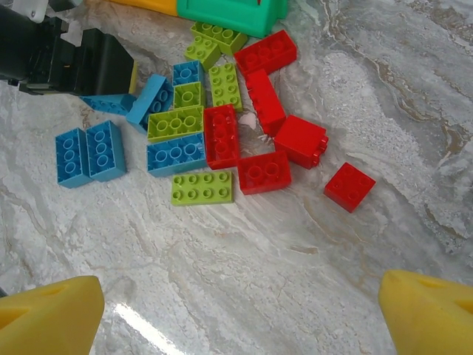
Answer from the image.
The side offset from the fingertips to the lime green plastic brick at [204, 188] works out to 3 cm left.
As far as I can tell, the lime green plastic brick at [204, 188] is 29 cm from the camera.
